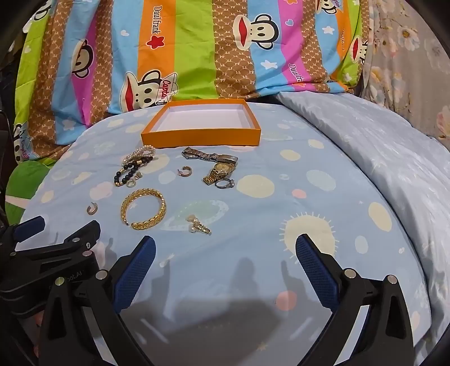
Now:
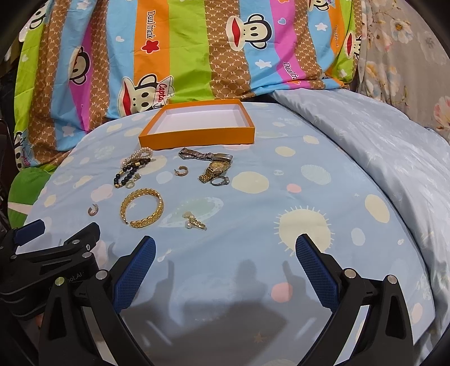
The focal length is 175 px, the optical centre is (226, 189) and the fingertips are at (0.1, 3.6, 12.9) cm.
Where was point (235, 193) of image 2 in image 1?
[240, 196]
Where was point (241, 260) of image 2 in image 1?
[243, 266]
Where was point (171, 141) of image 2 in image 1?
[175, 139]
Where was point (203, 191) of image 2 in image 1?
[207, 193]
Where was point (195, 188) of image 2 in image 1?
[198, 189]
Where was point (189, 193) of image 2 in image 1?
[193, 195]
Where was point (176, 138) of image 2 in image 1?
[180, 137]
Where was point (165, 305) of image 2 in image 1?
[162, 305]
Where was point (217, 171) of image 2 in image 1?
[222, 173]
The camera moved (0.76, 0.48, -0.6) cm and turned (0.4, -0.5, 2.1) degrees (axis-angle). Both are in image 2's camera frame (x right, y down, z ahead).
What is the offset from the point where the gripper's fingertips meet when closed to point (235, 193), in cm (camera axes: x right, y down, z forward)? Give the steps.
Same point in image 1: (240, 196)
Lens distortion: small
With the camera's turn undone = (240, 196) rotated by (-0.4, 0.5, -2.1) degrees = (242, 197)
Parallax in x = 242 - 235 = 7 px, too small to triangulate
Estimated depth: about 21.1 cm
Right of the camera = (x - centre x) * depth / focal length = (235 - 226) * 21.1 / 175 = 1.1 cm
Down from the camera = (y - centre y) * depth / focal length = (193 - 189) * 21.1 / 175 = 0.5 cm
From the fingertips = (right, down, depth) - fingertips = (1.1, 0.5, 21.1) - (0.1, 3.6, 12.9) = (1.0, -3.1, 8.2) cm
Between the fingers? no
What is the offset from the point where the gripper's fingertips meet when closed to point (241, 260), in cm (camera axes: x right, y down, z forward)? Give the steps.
Same point in image 1: (243, 266)
Lens distortion: small
With the camera's turn undone = (243, 266) rotated by (-0.4, 0.5, -2.1) degrees = (247, 267)
Parallax in y = 267 - 260 = 7 px, too small to triangulate
Estimated depth: about 15.0 cm
Right of the camera: about 1.4 cm
Down from the camera: about 6.5 cm
From the fingertips = (right, down, depth) - fingertips = (1.4, 6.5, 15.0) - (0.1, 3.6, 12.9) = (1.3, 2.9, 2.1) cm
Between the fingers? no
